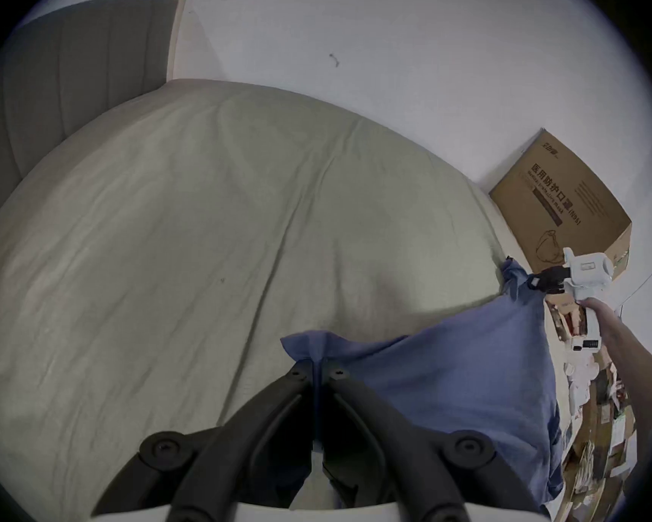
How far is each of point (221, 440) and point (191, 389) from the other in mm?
100

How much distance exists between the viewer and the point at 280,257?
0.201 m

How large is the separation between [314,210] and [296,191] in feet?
0.125

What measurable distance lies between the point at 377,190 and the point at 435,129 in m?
0.635

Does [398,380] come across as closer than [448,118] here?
Yes

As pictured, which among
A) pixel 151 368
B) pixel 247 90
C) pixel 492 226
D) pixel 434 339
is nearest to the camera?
pixel 151 368

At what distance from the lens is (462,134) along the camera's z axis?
68.3 cm

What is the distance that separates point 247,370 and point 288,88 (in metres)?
0.838

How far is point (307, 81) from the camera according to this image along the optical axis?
0.584 metres

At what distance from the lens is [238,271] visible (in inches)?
6.97

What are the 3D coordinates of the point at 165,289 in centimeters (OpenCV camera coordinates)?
(-13.0, 2.2, 14.2)

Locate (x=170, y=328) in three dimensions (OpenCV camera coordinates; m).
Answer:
(-0.116, 0.049, 0.129)

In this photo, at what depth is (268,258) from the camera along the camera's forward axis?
7.71 inches

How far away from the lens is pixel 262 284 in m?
0.179

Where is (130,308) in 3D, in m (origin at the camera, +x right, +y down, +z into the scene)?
(-0.154, 0.035, 0.121)

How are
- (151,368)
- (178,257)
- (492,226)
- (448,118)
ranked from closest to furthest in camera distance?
(151,368)
(178,257)
(492,226)
(448,118)

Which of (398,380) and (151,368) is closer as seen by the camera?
(151,368)

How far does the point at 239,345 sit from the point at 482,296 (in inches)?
14.39

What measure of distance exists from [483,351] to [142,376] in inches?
14.20

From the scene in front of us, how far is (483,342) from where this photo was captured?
0.226 metres

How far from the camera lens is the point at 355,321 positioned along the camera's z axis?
0.192 meters

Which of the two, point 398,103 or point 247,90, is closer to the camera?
point 247,90

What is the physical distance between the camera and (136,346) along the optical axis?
0.358 feet
